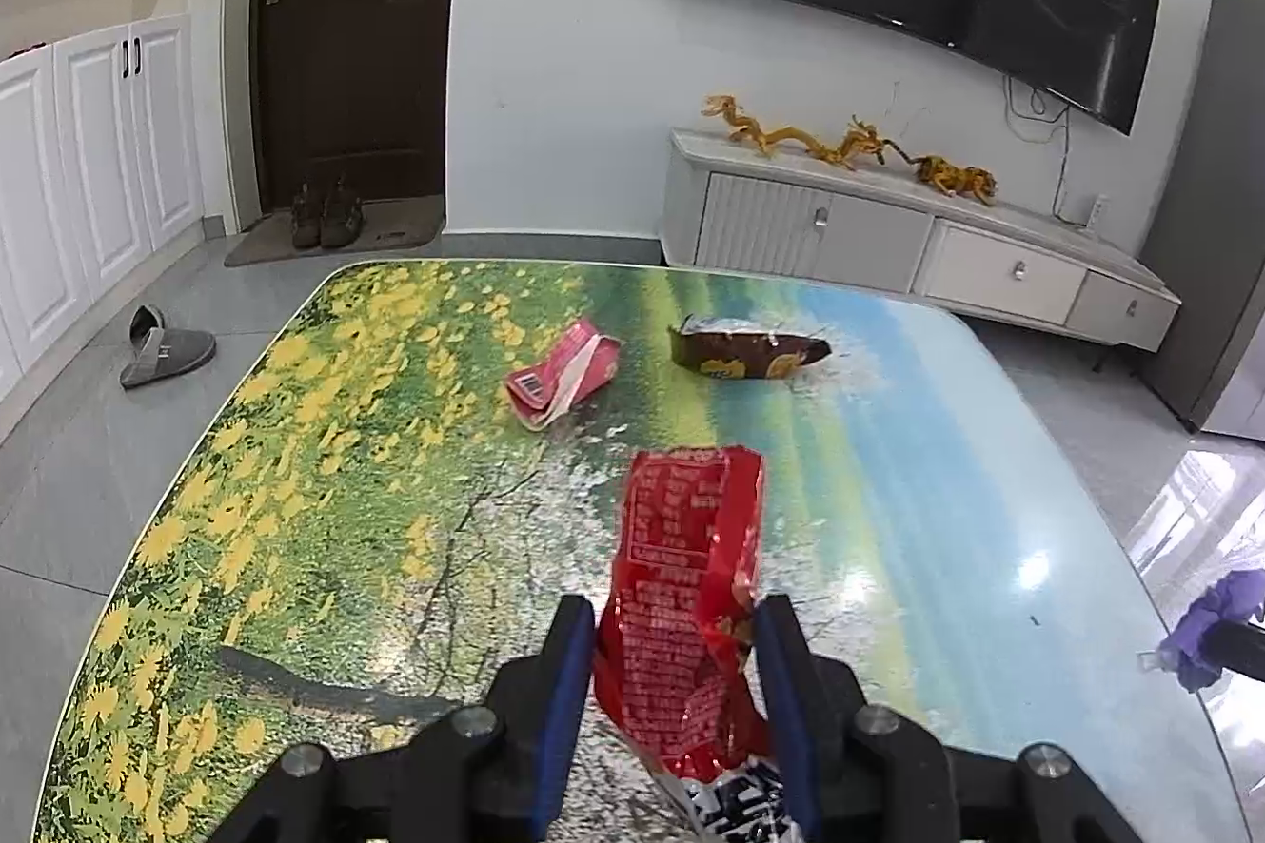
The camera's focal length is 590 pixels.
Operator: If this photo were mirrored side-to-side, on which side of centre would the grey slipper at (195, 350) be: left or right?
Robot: right
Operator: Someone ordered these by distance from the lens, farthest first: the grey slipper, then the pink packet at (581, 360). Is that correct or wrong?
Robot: correct
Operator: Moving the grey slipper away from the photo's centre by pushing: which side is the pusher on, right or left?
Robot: right
